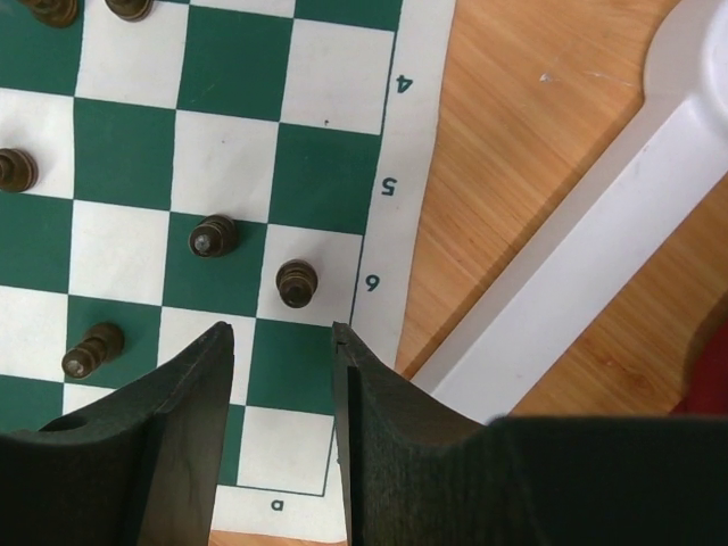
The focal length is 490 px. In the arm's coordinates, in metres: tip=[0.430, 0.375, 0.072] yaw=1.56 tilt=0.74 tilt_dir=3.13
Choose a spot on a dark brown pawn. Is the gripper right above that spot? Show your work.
Dark brown pawn: pixel (1, 170)
Spot straight below the gripper: (285, 307)
Offset right in the picture ≈ -0.096 m
Offset up in the picture ≈ 0.051 m
Picture right, in the arm's axes = (cos(yaw), sin(yaw)) = (cos(1.56), sin(1.56)) = (0.011, 1.000)
Picture up, in the arm's axes = (-sin(yaw), cos(yaw)) = (-1.000, 0.011)
Move = offset right * picture right + offset up * picture up = -0.096 * (0.011, 1.000) + 0.051 * (-1.000, 0.011) = (-0.052, -0.095) m
Target = tip + move = (0.430, 0.375) + (-0.052, -0.095) = (0.378, 0.280) m
Distance to move = sqrt((-0.052)^2 + (-0.095)^2) = 0.108 m
Lined up (within 0.02 m)? 0.108 >= 0.02, so no
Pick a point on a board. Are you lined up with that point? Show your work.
Board: pixel (242, 108)
Spot straight below the gripper: (285, 307)
Offset right in the picture ≈ -0.015 m
Offset up in the picture ≈ 0.074 m
Picture right, in the arm's axes = (cos(yaw), sin(yaw)) = (cos(1.56), sin(1.56)) = (0.011, 1.000)
Picture up, in the arm's axes = (-sin(yaw), cos(yaw)) = (-1.000, 0.011)
Move = offset right * picture right + offset up * picture up = -0.015 * (0.011, 1.000) + 0.074 * (-1.000, 0.011) = (-0.074, -0.014) m
Target = tip + move = (0.430, 0.375) + (-0.074, -0.014) = (0.356, 0.361) m
Distance to move = sqrt((-0.074)^2 + (-0.014)^2) = 0.075 m
Lined up (within 0.02 m)? 0.075 >= 0.02, so no
